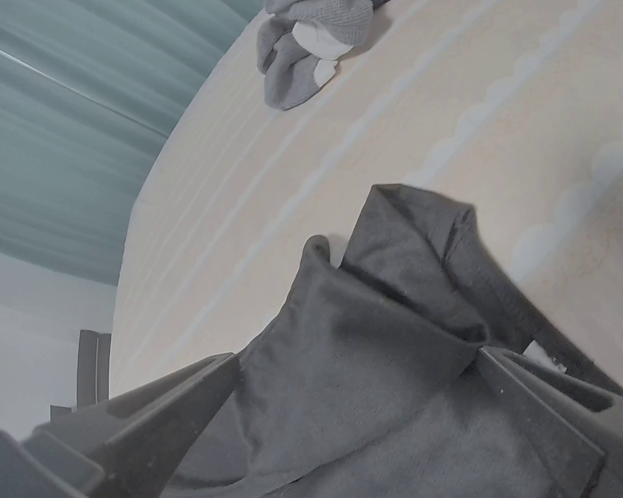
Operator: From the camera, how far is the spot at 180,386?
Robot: around 71 mm
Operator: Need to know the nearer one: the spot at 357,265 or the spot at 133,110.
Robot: the spot at 357,265
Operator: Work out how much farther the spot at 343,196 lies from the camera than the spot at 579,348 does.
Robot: around 117 mm
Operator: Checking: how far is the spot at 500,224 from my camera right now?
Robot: around 107 mm
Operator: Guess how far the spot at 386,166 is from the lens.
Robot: around 166 mm
